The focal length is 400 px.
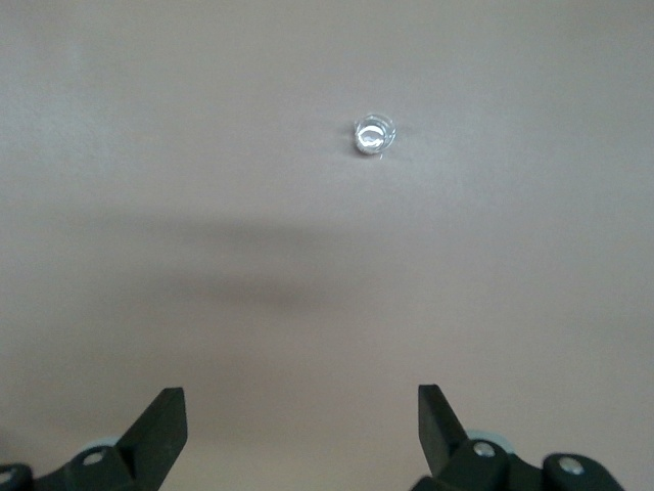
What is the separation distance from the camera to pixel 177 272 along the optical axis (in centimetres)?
56.9

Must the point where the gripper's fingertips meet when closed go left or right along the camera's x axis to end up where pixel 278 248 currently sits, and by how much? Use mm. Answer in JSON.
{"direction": "left", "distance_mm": 61}

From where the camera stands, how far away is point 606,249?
548mm

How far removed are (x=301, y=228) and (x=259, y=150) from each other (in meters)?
0.121

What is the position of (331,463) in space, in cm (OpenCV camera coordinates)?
(0.4, 33.5, 60.9)

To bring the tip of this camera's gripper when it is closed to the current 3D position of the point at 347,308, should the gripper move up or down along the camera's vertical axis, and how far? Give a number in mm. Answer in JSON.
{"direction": "down", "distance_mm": 28}

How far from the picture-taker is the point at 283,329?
0.578 meters

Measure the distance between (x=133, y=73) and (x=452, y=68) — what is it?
1.398 feet

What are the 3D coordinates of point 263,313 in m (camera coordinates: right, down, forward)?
(-0.096, 0.096, 0.575)

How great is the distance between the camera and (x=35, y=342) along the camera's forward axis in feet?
1.935

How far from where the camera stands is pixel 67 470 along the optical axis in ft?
0.318

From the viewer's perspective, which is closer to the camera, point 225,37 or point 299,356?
point 225,37

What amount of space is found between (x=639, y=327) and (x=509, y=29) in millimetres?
455

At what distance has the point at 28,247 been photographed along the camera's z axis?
0.568 meters

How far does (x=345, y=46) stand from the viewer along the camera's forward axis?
51.7 cm

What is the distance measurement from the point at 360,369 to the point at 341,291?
12.3 centimetres

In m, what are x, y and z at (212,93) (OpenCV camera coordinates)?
(-0.158, -0.207, 0.530)

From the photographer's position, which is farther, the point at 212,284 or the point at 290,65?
the point at 212,284

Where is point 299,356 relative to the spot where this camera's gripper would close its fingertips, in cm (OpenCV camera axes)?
(-3.3, 10.1, 41.9)

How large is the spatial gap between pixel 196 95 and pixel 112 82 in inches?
4.55

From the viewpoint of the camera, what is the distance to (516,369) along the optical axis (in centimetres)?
57.8

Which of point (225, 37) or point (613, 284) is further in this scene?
point (613, 284)

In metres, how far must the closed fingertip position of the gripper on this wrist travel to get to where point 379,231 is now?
0.406

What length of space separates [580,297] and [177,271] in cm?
57.9

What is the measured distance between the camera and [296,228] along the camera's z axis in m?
0.555
